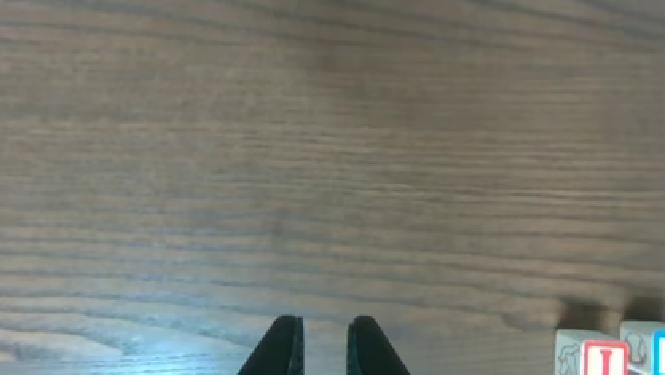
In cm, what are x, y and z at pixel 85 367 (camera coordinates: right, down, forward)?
(-14.8, 10.7, 31.0)

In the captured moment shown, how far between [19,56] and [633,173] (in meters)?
0.41

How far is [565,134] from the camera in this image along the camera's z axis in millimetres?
356

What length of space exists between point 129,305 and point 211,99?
135 millimetres

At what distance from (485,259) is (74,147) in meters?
0.27

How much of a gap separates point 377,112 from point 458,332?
15.2 centimetres

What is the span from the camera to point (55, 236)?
0.31 metres

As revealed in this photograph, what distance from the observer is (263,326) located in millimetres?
324

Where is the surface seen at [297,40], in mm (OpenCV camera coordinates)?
(-23, -96, 333)

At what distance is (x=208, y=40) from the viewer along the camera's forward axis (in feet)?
1.07

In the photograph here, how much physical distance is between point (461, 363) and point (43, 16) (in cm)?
34.4

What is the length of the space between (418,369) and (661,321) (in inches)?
6.81

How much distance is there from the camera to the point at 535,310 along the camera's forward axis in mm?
348

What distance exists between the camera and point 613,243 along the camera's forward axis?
1.174 ft

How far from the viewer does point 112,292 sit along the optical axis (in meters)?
0.31

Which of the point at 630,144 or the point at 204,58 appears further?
the point at 630,144

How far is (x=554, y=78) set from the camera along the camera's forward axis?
357 mm

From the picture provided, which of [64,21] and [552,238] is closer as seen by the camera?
[64,21]

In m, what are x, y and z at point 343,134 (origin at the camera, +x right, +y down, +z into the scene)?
(0.007, -0.034, 0.335)

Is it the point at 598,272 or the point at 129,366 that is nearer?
the point at 129,366

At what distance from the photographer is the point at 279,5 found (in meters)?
0.33
